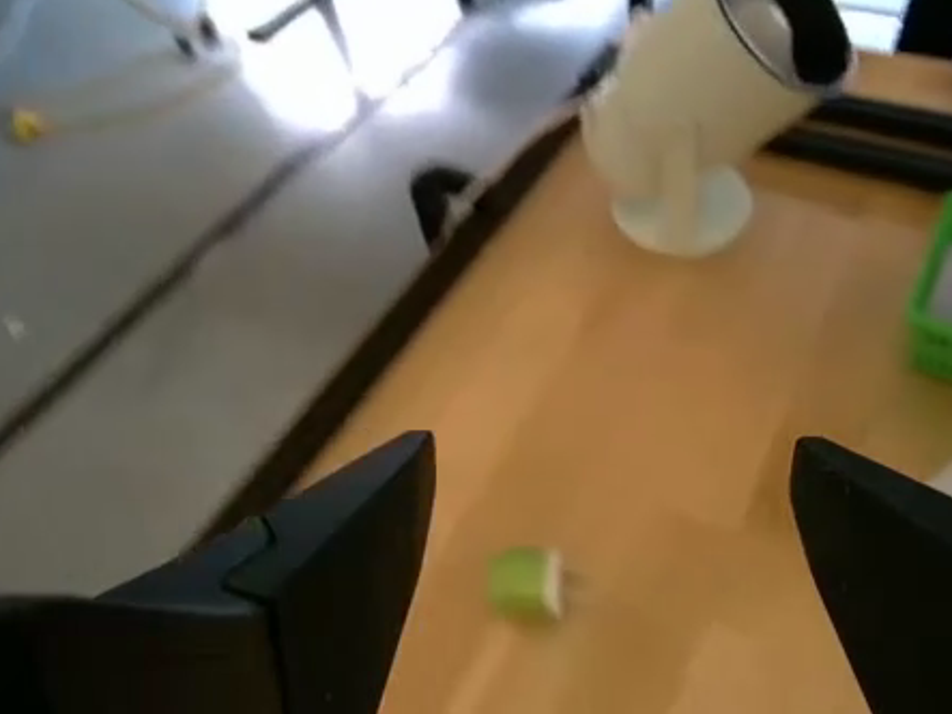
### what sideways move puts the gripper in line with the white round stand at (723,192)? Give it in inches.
right 4.8

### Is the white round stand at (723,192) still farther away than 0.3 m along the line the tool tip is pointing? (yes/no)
yes

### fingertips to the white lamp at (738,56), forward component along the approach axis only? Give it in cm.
29.8

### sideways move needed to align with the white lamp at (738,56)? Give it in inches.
right 3.5

